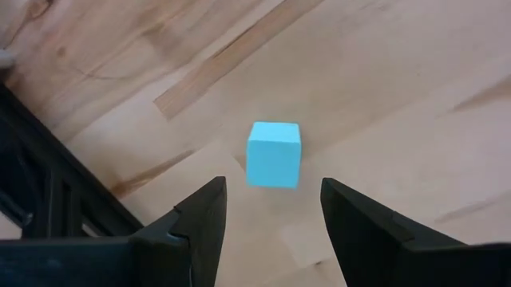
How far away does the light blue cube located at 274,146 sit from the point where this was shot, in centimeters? Approx. 14.2 cm
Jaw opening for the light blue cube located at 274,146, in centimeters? Approx. 2.9 cm
